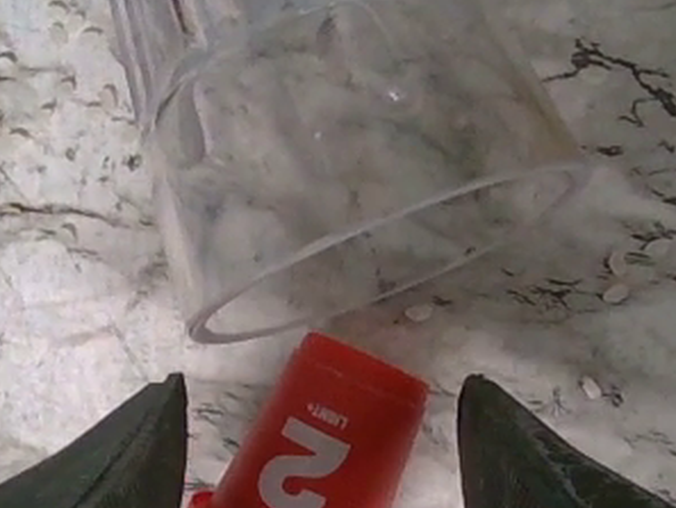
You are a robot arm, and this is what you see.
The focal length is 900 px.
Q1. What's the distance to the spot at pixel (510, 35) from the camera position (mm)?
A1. 162mm

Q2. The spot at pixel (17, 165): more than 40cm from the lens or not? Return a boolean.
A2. false

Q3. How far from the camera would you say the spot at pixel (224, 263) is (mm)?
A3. 118mm

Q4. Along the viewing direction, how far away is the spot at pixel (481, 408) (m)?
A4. 0.127m

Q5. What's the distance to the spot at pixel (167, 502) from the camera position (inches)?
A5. 5.0in

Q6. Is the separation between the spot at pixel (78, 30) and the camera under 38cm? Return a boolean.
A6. true

